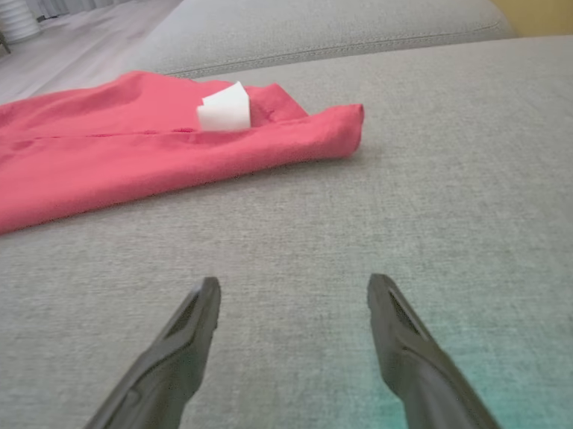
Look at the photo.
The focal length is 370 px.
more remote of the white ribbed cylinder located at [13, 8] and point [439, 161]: white ribbed cylinder located at [13, 8]
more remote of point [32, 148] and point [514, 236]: point [32, 148]
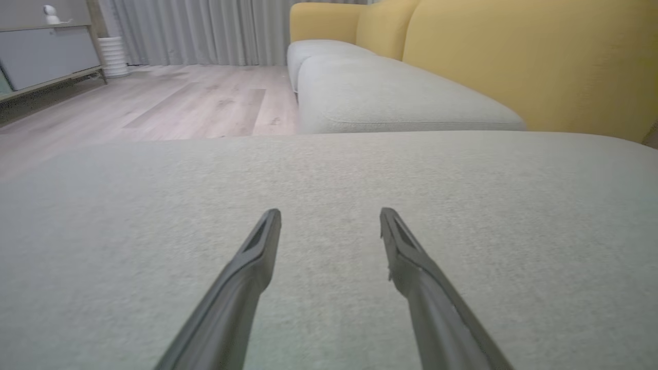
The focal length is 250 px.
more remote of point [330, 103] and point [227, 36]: point [227, 36]
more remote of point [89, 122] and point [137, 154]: point [89, 122]
